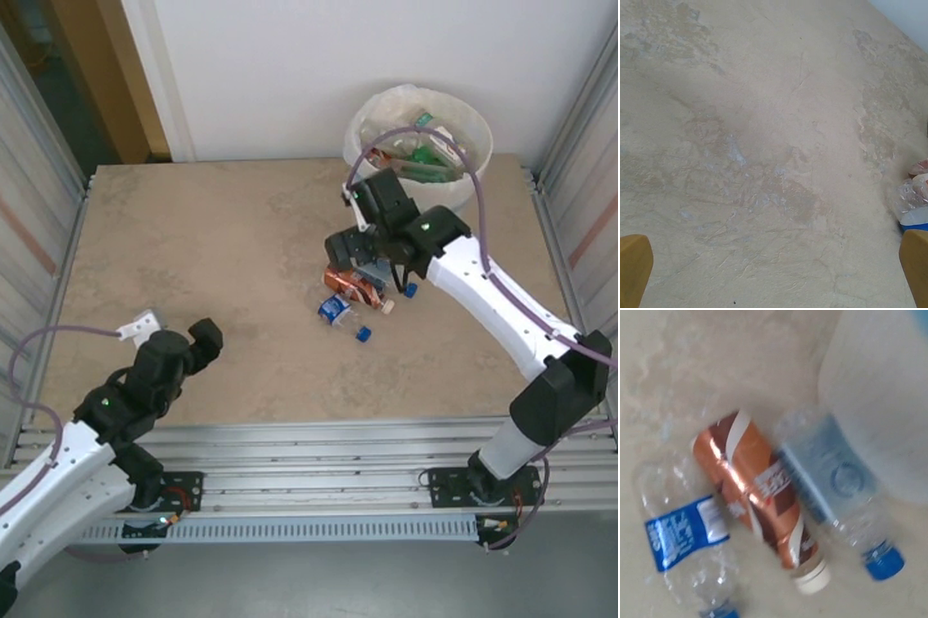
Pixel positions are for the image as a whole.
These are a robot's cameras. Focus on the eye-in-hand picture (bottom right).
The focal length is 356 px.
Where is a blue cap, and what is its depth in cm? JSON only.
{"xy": [885, 561], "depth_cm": 29.1}
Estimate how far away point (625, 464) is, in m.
0.332
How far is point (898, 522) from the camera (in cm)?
34.1
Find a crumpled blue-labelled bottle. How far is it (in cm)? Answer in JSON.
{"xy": [687, 552], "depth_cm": 28.6}
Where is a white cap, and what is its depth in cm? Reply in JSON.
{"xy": [813, 578], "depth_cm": 29.2}
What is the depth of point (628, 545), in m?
0.315
